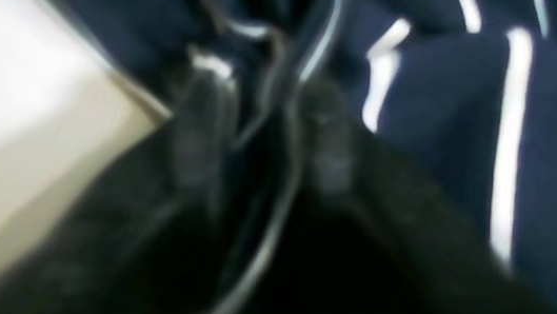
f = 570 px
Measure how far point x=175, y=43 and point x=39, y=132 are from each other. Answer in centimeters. Approximately 3.1 cm
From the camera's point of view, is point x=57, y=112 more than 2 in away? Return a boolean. True
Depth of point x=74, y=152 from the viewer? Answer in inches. Approximately 4.3 in
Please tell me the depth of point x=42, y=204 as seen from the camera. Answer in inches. Approximately 4.2 in
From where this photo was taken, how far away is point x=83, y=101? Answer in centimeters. Approximately 10.9 cm
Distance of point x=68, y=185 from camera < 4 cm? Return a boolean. False
